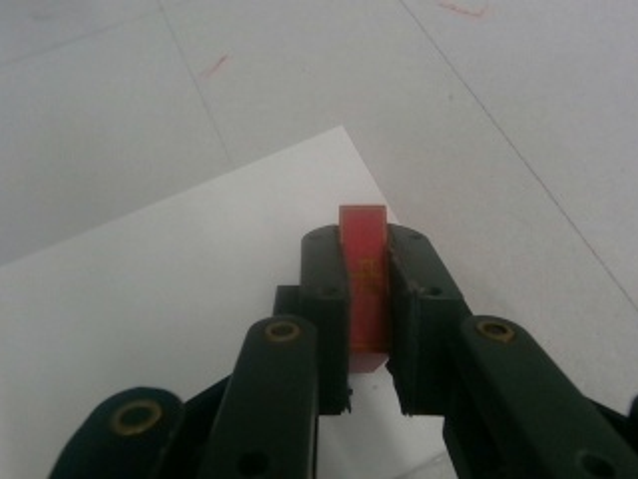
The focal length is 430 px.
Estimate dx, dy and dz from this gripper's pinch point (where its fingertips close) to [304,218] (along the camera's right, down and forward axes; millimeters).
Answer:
(-15, -13, 31)

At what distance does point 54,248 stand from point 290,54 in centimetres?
11.0

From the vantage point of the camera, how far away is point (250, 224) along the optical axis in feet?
0.469

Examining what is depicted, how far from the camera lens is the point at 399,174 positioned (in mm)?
148

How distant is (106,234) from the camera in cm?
14.4

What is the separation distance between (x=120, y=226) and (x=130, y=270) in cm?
1.7

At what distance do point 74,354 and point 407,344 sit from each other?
4.10 inches

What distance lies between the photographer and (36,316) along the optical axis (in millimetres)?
134

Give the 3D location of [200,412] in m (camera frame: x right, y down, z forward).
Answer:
(-0.018, 0.026, 0.065)

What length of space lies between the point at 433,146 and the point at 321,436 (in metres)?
0.100

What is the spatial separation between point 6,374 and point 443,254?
0.136 meters

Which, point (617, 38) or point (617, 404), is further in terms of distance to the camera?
point (617, 38)

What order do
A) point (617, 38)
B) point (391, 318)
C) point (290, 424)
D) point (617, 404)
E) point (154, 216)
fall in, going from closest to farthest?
point (290, 424) → point (391, 318) → point (617, 404) → point (154, 216) → point (617, 38)

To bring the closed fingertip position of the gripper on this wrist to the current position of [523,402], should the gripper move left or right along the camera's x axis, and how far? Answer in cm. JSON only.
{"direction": "right", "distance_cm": 1.6}

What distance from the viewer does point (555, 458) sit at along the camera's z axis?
0.151ft

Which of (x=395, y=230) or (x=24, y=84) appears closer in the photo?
(x=395, y=230)

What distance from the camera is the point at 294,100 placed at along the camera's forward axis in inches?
6.35

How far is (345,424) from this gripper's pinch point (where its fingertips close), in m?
0.045

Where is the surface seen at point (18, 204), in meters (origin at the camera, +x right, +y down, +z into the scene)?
(-0.104, -0.012, 0.150)

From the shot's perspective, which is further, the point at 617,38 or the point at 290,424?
the point at 617,38

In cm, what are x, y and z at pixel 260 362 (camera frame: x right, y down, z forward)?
(-0.9, 1.8, 6.4)

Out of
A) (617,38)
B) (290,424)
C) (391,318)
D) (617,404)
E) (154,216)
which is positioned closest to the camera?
(290,424)

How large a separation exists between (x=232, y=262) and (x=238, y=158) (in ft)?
0.127

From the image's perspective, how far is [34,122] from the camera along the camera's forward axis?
0.533 ft

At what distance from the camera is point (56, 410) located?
0.124 meters

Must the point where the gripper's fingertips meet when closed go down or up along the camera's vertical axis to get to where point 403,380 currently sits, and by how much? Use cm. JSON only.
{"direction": "down", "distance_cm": 2.0}

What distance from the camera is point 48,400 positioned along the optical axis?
12.5 cm
